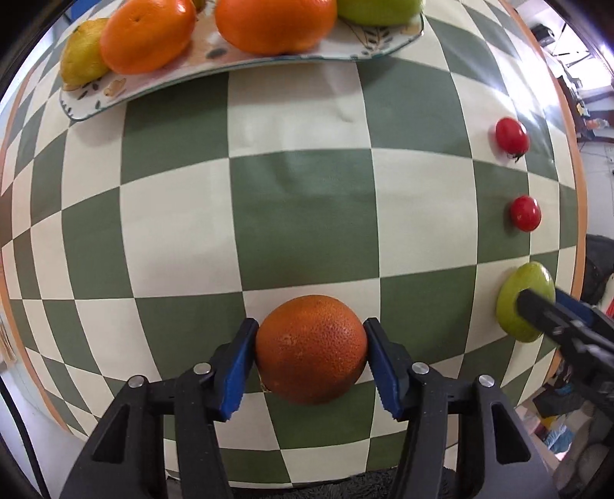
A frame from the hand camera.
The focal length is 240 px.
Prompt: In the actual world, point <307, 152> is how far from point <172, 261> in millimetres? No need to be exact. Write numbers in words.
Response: Ninety-eight millimetres.

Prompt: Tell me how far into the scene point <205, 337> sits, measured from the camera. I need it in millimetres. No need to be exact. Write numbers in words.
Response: One hundred thirty millimetres.

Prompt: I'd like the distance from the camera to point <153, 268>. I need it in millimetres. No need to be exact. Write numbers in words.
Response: One hundred nineteen millimetres.

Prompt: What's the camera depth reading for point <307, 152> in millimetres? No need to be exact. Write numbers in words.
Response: One hundred fifteen millimetres.

